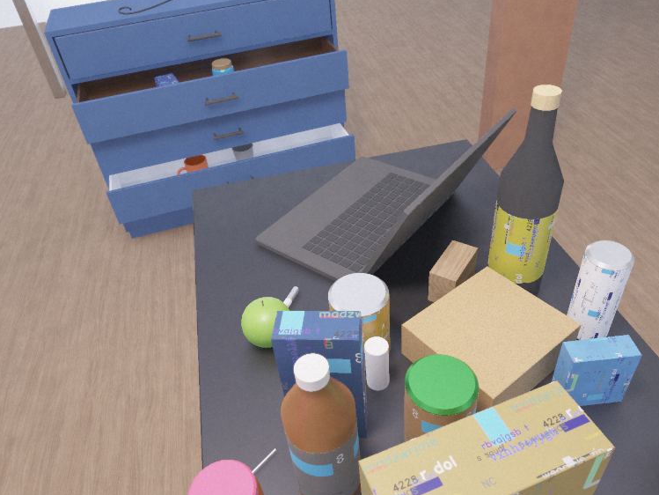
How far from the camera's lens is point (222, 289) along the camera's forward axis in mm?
838

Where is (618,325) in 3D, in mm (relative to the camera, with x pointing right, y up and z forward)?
(385, -104, 718)

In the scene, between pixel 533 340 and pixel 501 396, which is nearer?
pixel 501 396

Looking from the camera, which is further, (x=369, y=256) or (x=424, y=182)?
(x=424, y=182)

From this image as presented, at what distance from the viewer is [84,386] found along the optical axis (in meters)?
1.501

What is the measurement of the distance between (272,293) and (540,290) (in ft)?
1.296

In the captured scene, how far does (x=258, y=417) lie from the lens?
658mm

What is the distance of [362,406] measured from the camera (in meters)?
0.583

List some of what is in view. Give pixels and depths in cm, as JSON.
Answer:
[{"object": "cylinder", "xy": [377, 363], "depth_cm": 63.7}, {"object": "laptop", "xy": [366, 213], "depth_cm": 93.7}, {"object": "bottle", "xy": [322, 436], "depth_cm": 47.5}]

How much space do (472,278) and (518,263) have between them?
0.062 metres

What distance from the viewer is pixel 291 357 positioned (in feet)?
1.766

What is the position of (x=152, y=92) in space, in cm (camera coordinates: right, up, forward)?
(-52.3, 46.0, 160.3)

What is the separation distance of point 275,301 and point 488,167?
1.776ft

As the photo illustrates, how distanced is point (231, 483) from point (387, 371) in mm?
248

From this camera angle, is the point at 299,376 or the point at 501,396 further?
the point at 501,396

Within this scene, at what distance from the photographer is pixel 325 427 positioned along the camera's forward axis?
0.474m

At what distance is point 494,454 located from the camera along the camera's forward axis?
372mm

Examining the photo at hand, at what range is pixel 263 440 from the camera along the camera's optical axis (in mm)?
632
